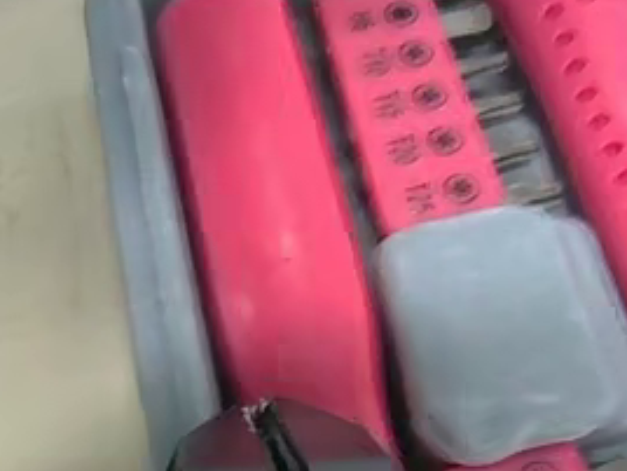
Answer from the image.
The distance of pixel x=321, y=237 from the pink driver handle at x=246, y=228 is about 1.0 centimetres.
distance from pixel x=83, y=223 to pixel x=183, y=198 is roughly 2.1 centimetres
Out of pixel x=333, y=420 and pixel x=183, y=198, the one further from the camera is pixel x=183, y=198.
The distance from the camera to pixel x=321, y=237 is 11.9 centimetres.
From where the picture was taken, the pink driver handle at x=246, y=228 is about 11.9 centimetres away.
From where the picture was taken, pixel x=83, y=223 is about 14.0 centimetres away.
